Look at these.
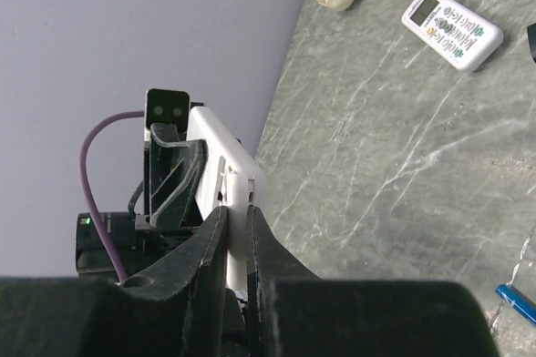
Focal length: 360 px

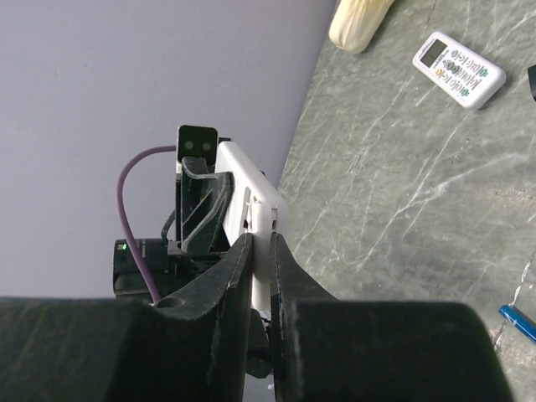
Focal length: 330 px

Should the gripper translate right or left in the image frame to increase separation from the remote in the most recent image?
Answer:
left
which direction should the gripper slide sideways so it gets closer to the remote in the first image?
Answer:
right
